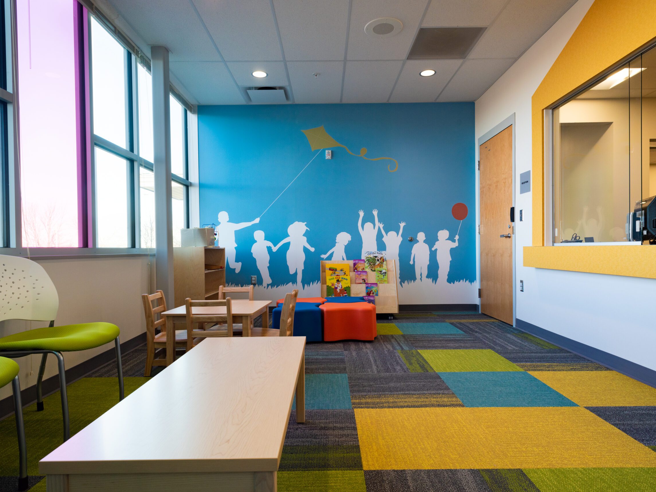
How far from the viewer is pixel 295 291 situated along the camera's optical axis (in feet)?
9.44

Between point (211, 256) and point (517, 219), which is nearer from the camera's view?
point (517, 219)

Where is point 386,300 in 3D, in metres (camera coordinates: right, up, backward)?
(0.85, -0.79, -5.46)

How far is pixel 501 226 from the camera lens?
5.07m

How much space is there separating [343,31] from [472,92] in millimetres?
2585

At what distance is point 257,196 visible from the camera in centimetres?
602

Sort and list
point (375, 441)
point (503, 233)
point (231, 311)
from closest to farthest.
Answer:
point (375, 441) < point (231, 311) < point (503, 233)

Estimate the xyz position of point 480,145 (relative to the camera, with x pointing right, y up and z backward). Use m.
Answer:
(2.34, 1.54, -5.77)

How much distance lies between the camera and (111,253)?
3513mm

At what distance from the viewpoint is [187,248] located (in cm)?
467

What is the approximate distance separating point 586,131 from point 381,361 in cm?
299

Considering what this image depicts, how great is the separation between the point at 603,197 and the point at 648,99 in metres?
0.85

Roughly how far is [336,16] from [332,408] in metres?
3.51

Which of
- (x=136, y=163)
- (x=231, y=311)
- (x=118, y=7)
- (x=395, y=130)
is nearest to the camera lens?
(x=231, y=311)

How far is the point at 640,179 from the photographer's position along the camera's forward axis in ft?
10.0

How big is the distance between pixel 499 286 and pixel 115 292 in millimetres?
4642

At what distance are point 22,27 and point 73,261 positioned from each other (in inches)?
67.0

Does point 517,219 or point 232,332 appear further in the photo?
point 517,219

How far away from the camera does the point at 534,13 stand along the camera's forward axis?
12.0 feet

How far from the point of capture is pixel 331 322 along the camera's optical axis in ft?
13.7

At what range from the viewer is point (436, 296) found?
19.6 ft

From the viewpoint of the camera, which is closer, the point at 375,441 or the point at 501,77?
the point at 375,441

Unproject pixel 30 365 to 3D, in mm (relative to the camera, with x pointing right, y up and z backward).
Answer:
(-2026, -817, -2585)
